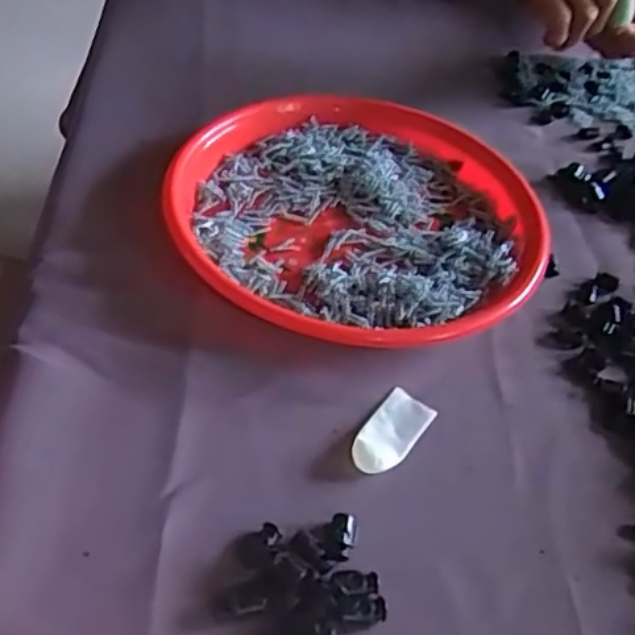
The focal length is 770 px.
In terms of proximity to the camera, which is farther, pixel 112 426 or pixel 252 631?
pixel 112 426

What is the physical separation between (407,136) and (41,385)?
0.313 m

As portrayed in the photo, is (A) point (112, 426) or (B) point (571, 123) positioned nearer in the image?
(A) point (112, 426)

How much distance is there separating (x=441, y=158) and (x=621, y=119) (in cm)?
18.0

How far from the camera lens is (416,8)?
737 millimetres

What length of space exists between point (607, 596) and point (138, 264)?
0.309 m

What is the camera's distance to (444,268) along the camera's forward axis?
1.542 feet

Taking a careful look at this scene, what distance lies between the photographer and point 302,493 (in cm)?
37.3

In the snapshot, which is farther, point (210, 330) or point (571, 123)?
point (571, 123)

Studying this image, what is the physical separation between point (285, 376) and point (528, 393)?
135 millimetres

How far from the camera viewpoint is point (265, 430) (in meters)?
0.396

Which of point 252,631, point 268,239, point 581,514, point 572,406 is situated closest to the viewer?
point 252,631

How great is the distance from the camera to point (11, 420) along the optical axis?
0.378 m

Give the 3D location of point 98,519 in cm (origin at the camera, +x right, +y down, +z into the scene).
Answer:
(-10.0, 9.2, 35.1)

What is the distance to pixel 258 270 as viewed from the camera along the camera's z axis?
46.0 centimetres

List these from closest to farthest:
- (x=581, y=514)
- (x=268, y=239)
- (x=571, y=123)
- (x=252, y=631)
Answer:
(x=252, y=631)
(x=581, y=514)
(x=268, y=239)
(x=571, y=123)

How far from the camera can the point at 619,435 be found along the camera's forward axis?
0.415 m

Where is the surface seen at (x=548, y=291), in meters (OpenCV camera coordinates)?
(0.143, -0.016, 0.482)

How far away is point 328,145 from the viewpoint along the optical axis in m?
0.547

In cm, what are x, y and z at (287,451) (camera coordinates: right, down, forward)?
(-1.5, 6.7, 39.1)

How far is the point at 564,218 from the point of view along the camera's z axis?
0.542 m

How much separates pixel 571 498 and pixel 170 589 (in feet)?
0.649

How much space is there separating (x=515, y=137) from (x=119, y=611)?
45.6 cm
